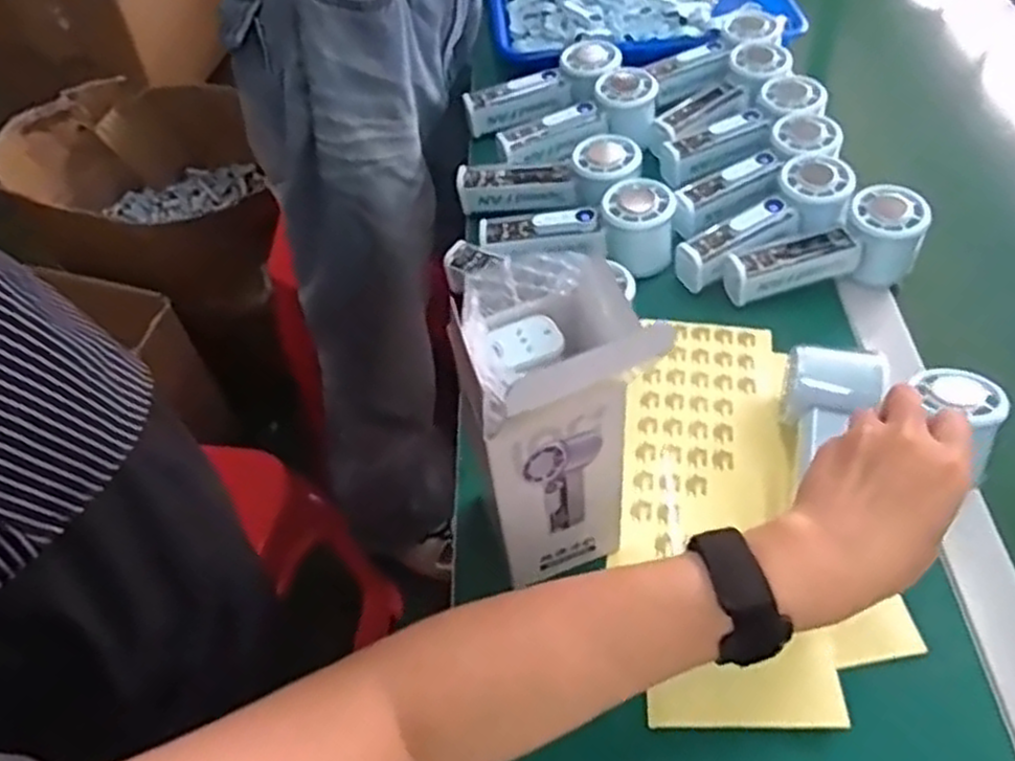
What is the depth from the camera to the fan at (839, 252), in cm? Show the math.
Edges: (734, 305), (929, 208)
True size across the view ≈ 17.0 cm
Apparent size = √((929 - 734)² + (305 - 208)²) = 218 px
Focal length ≈ 770 px
Distance = focal length × true size / apparent size = 770 × 17.0 / 218 = 60.0 cm
